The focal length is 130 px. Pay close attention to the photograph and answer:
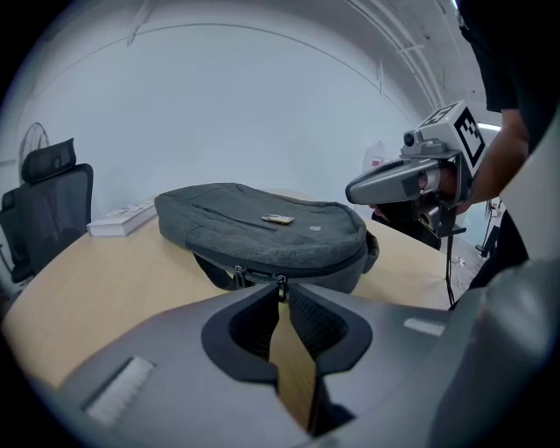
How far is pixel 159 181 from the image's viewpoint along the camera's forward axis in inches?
26.42

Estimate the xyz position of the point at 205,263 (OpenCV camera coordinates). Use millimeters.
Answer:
(-109, 62, 170)

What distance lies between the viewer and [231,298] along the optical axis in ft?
0.24

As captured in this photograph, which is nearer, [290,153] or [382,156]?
[290,153]

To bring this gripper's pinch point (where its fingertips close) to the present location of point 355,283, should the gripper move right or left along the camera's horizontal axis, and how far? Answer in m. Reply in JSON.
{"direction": "right", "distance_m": 0.089}

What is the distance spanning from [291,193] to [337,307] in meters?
0.81

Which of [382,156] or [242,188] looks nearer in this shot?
[242,188]

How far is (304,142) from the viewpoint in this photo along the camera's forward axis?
0.94 meters

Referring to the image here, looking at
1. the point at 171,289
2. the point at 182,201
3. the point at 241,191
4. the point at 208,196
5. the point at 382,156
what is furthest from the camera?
the point at 382,156

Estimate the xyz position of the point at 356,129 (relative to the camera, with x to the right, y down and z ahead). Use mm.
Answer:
(749, -911, 1048)

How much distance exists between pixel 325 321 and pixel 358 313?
0.02m

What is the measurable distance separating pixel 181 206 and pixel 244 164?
0.72 metres

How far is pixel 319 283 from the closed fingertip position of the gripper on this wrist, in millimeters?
40

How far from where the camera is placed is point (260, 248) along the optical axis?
13.4 cm

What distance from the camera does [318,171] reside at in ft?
3.54

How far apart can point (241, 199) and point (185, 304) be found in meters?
0.28

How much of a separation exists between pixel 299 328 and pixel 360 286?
131 mm

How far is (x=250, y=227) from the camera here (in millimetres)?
222

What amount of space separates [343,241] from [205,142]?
0.94 metres

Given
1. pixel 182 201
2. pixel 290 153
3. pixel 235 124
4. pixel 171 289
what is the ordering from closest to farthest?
pixel 171 289
pixel 182 201
pixel 235 124
pixel 290 153

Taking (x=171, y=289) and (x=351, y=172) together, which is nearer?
(x=171, y=289)

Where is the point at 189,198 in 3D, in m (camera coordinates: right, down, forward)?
(-0.207, -0.051, 0.262)

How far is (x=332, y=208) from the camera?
0.33m

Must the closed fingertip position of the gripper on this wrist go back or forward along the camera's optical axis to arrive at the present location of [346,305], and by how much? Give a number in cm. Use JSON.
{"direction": "back", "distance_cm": 4.8}

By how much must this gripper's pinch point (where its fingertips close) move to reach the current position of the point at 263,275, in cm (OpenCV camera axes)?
(-2.6, 0.3, 1.9)

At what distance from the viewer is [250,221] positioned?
9.51 inches

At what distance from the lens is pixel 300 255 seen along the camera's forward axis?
125 millimetres
